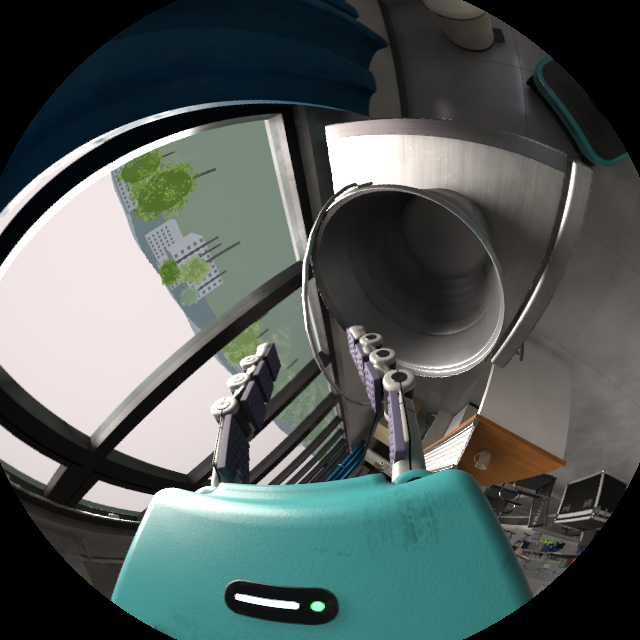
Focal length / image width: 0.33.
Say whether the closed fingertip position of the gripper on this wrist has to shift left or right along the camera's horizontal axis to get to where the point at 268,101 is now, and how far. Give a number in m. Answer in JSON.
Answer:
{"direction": "left", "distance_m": 0.090}

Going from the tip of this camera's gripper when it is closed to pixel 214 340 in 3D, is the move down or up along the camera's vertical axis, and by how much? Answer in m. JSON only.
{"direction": "down", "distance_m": 0.034}

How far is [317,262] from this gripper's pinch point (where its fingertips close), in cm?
21.4

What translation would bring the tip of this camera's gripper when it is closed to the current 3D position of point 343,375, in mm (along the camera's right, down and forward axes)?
(161, 340, 1212)

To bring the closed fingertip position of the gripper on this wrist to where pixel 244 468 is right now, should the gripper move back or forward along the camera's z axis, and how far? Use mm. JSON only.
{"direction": "back", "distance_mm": 78}

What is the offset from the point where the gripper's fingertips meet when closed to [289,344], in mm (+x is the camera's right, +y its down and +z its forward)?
(-5314, 4246, 36271)

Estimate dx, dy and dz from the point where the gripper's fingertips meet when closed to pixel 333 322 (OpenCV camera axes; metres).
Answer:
(0.070, -0.015, 0.874)

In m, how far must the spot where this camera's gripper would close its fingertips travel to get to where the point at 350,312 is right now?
0.244

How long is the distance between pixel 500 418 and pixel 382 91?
1.630m

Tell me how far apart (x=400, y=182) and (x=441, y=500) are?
1.594 feet

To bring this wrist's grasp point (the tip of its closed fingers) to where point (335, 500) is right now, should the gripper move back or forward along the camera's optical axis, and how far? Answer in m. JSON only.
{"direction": "back", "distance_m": 0.115}

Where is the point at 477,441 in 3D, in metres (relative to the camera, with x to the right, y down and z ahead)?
(0.883, 0.681, 0.812)

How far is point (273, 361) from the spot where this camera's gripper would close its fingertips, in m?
0.029

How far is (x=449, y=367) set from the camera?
0.259 m

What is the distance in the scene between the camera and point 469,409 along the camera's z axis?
162.5 cm

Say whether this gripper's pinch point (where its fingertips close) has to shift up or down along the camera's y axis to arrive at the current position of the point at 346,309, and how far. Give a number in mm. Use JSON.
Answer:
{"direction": "up", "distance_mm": 46}

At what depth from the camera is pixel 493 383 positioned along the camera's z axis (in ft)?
2.737

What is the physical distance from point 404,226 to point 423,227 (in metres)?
0.047

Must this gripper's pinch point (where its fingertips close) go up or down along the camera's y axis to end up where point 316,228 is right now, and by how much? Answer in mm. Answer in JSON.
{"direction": "up", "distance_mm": 106}

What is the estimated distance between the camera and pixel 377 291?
1.326ft
